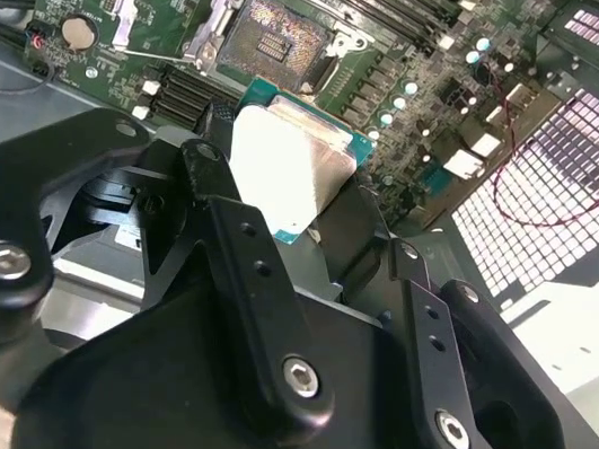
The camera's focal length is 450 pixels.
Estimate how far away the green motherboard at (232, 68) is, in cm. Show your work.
Actual size ~ 31.1 cm
Opposite edges: (59, 68), (534, 68)
Size in the image = 534 - 59 = 475 px
Distance from the camera = focal length * actual size / size in the image = 450 * 31.1 / 475 = 29.5 cm
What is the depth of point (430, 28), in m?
0.272
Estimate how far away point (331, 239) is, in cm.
14.4
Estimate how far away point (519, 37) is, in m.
0.279
